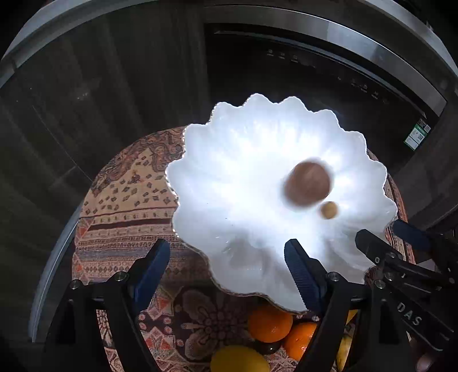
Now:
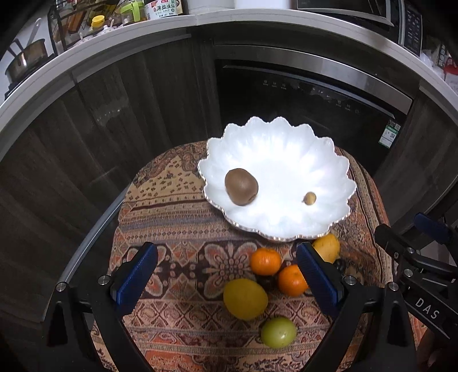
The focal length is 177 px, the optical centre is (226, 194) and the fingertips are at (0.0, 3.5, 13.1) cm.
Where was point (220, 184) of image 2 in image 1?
[201, 196]
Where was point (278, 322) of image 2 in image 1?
out of view
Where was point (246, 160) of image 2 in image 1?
[243, 157]
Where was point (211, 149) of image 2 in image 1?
[190, 142]
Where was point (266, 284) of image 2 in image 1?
[268, 350]
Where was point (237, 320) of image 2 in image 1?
out of view
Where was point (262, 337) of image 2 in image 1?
out of view
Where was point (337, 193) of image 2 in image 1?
[369, 211]
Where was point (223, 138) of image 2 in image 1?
[210, 124]
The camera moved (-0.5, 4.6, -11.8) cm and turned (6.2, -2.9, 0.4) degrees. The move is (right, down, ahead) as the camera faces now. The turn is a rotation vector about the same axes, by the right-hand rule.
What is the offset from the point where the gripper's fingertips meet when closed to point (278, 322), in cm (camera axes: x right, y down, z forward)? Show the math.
Same point in image 1: out of view, so can't triangulate
Estimated depth ≈ 17.5 cm
Right of the camera ≈ 6.6 cm
Down from the camera ≈ 16.4 cm
From the fingertips = (right, down, depth) - fingertips = (6.6, 16.4, 17.5) - (0.0, 3.5, 13.1) = (6.6, 12.9, 4.4) cm
Between the fingers? no
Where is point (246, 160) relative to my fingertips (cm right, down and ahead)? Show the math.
Same point in image 1: (243, 157)
Lens distortion: small
Without the rotation = (243, 157) rotated by (-6.2, 2.9, -0.4) degrees = (252, 176)
Parallax in y = 176 - 160 = 16 px
Pixels from centre = 176 - 194 = -18 px
Depth = (focal length · move down - pixels from centre · move ahead) / parallax = (177 · 4.6 - (-18) · (-11.8)) / 16 = (814.2 - 212.4) / 16 = 601.8 / 16 = 37.6 cm
Right of the camera ≈ 4.1 cm
Down from the camera ≈ -7.3 cm
From the fingertips = (right, down, depth) - fingertips = (4.1, -7.3, 37.6) - (0.0, 3.5, 13.1) = (4.1, -10.8, 24.5) cm
Between the fingers? no
